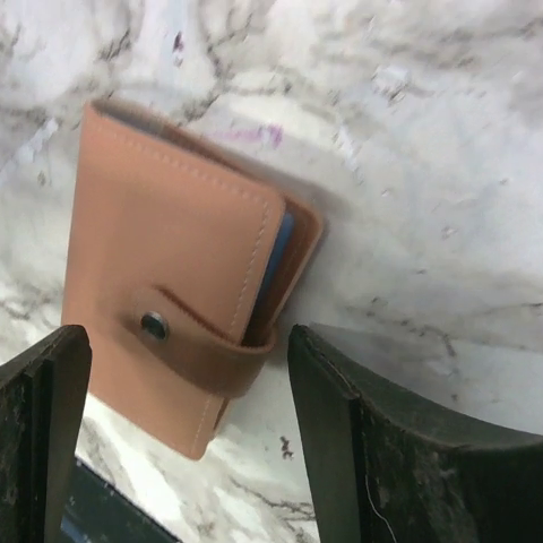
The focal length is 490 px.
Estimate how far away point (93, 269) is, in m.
0.162
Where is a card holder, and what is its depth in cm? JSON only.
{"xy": [175, 212], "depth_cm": 13.4}
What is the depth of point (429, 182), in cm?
11.6
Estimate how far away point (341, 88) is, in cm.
12.0
